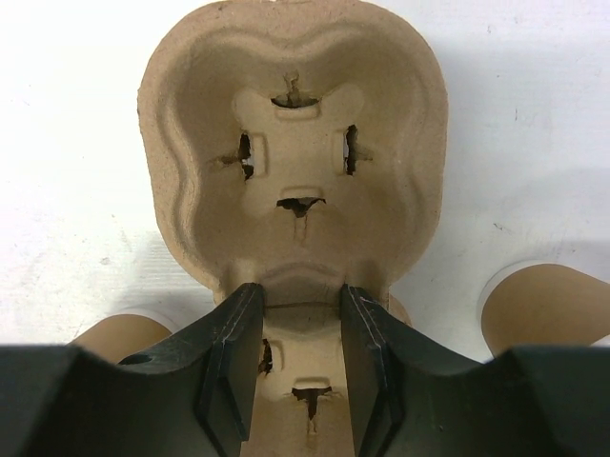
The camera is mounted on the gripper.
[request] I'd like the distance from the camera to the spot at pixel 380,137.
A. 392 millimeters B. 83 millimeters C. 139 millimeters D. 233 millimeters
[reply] C
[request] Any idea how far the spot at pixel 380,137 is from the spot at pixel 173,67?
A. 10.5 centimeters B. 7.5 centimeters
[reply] B
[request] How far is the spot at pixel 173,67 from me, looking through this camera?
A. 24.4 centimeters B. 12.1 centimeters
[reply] B
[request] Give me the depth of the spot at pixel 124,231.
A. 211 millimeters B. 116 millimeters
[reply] A
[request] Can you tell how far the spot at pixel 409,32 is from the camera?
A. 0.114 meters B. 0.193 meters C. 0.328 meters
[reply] A
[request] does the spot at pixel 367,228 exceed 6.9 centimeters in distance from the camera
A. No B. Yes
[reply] B
